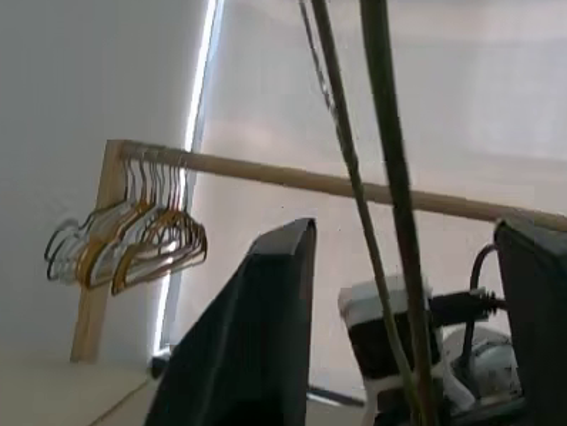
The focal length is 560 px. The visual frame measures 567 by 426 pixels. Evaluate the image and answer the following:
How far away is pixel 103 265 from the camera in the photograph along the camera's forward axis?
721 mm

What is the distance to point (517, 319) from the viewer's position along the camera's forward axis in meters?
0.090

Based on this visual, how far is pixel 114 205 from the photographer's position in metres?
0.824

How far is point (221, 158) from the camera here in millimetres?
822

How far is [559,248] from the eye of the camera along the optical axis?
0.256 ft

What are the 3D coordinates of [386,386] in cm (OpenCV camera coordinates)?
(5.0, 8.4, 26.7)

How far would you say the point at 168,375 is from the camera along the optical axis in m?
0.070

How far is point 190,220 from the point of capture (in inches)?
35.58

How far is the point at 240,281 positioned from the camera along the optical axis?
0.249 ft

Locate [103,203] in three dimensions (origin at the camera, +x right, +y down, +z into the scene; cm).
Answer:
(-25.5, -1.4, 83.6)

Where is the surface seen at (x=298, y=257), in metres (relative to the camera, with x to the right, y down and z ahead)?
(0.002, 0.006, 0.081)

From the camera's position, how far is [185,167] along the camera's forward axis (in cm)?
82.6
